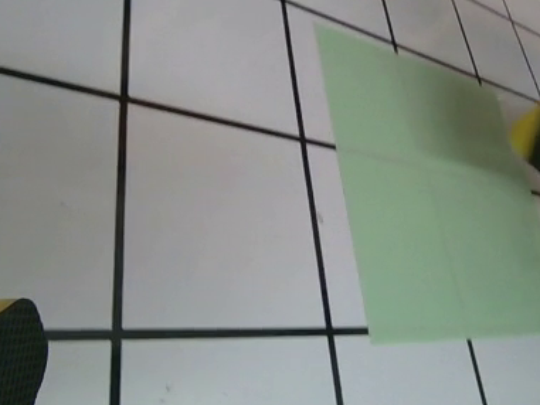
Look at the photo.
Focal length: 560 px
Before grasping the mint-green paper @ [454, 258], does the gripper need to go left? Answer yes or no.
No
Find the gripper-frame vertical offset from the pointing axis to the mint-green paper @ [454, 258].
150 mm down
